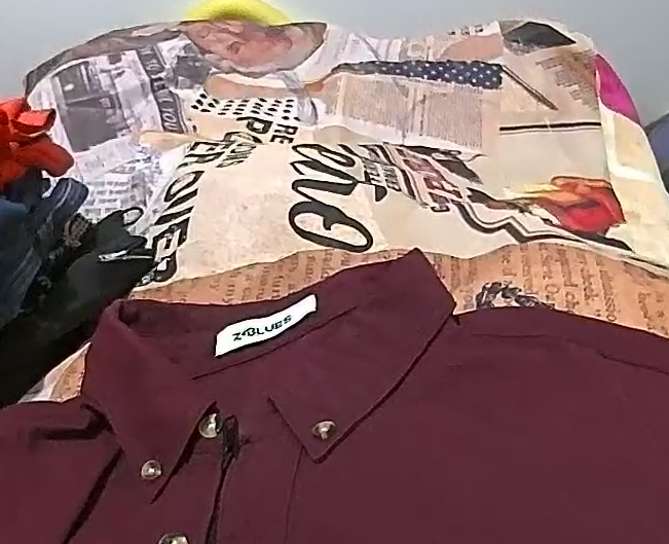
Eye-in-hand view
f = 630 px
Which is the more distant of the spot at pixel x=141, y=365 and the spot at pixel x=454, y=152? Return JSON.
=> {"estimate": "spot at pixel x=454, y=152"}
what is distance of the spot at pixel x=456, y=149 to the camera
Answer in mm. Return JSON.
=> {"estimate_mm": 678}
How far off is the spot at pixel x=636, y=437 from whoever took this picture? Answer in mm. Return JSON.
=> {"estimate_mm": 231}
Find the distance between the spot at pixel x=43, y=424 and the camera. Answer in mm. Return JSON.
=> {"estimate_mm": 302}
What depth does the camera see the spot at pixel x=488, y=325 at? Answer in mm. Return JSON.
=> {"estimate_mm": 304}
